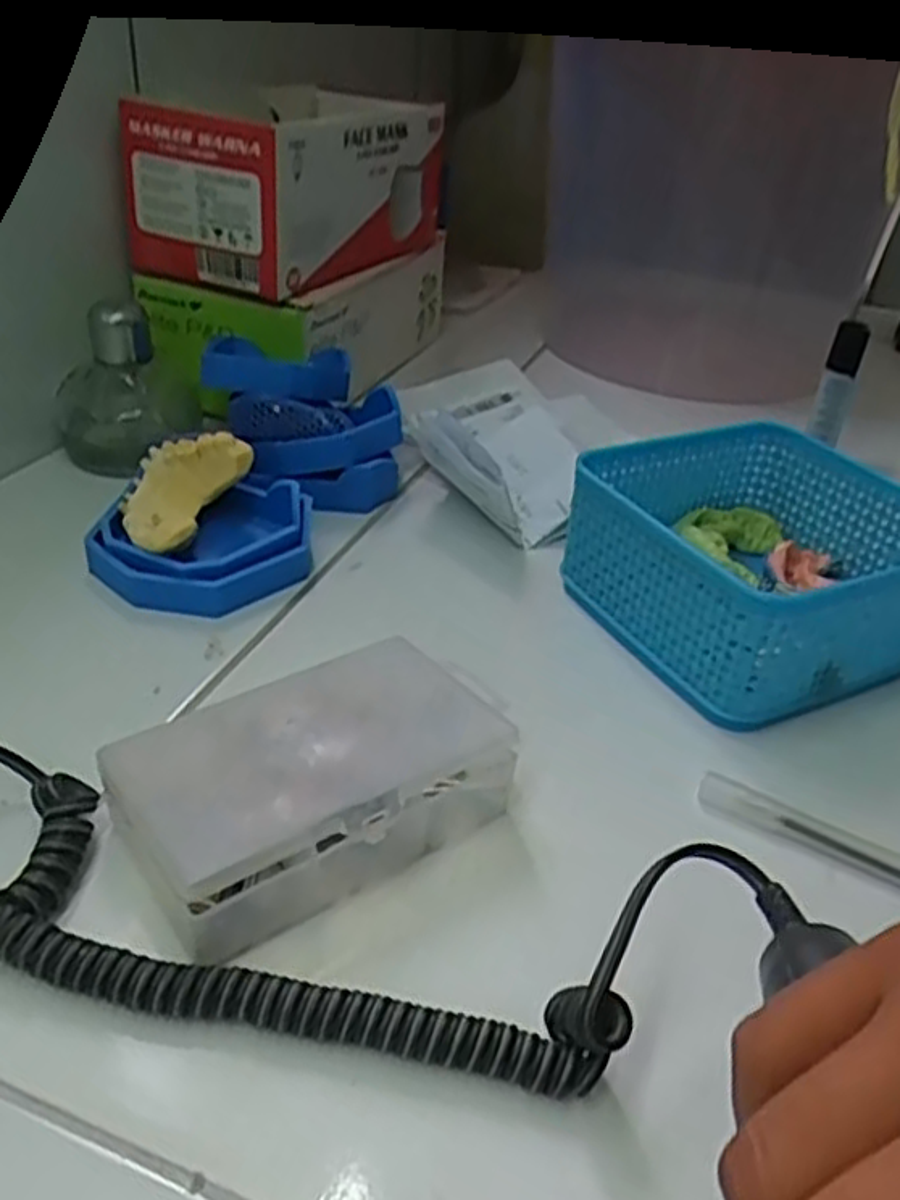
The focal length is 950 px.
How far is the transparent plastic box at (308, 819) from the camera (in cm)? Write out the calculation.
Endpoints: (145, 879), (488, 701)
Real size ≈ 12.6 cm
Apparent size = √((488 - 145)² + (879 - 701)²) = 386 px
Depth = focal length × real size / apparent size = 950 × 12.6 / 386 = 31.0 cm
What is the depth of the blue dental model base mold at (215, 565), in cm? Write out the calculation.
Endpoints: (88, 570), (311, 540)
Real size ≈ 10.1 cm
Apparent size = √((311 - 88)² + (570 - 540)²) = 225 px
Depth = focal length × real size / apparent size = 950 × 10.1 / 225 = 42.6 cm
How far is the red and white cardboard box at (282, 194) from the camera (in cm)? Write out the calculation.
Endpoints: (125, 194), (440, 194)
Real size ≈ 19.0 cm
Apparent size = 440 - 125 = 315 px
Depth = focal length × real size / apparent size = 950 × 19.0 / 315 = 57.3 cm
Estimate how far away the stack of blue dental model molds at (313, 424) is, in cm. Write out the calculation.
Endpoints: (225, 420), (402, 420)
Real size ≈ 9.5 cm
Apparent size = 402 - 225 = 177 px
Depth = focal length × real size / apparent size = 950 × 9.5 / 177 = 51.0 cm
